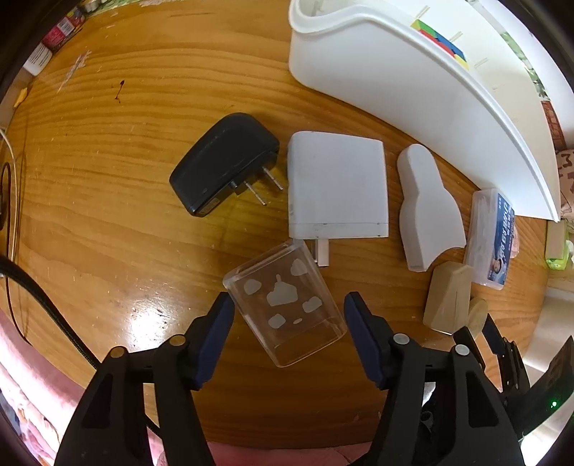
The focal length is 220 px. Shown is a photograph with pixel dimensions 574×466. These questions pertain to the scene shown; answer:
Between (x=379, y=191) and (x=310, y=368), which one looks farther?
(x=310, y=368)

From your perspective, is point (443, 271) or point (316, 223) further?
point (443, 271)

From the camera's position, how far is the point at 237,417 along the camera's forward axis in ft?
0.446

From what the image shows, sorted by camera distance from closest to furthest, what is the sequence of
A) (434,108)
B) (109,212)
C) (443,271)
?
(434,108) → (109,212) → (443,271)

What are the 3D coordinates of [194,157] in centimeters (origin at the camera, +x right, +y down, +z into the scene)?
(-4.7, -4.2, 10.0)

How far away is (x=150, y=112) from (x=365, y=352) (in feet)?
0.629

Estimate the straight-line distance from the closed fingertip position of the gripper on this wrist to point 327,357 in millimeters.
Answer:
61

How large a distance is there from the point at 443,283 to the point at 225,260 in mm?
159

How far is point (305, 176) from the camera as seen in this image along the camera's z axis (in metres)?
0.103

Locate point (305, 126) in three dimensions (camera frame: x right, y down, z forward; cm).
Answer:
(1.1, -7.4, 13.0)

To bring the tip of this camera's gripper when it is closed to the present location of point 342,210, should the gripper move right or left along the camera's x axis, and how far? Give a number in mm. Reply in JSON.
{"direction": "right", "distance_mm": 27}

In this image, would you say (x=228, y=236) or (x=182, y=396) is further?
(x=228, y=236)

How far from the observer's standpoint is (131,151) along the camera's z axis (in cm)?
11.3

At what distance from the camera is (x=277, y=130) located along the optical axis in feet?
0.420

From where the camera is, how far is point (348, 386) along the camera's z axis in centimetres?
14.9

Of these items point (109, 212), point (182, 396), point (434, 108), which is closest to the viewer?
point (182, 396)

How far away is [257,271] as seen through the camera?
109 millimetres

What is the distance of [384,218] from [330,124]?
7.4 centimetres

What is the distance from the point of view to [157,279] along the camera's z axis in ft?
0.400

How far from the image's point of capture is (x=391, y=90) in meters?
0.095

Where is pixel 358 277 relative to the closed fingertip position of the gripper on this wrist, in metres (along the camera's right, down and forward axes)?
(0.048, -0.009, 0.012)

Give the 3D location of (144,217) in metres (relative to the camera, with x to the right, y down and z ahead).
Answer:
(-0.091, -0.014, 0.118)

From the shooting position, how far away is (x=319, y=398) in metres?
0.145

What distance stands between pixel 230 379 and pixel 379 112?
21.8 centimetres

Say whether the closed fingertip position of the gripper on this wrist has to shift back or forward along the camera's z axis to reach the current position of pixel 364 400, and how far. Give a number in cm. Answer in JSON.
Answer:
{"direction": "forward", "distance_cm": 2.3}

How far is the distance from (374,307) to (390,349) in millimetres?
78

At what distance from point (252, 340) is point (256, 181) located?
101 millimetres
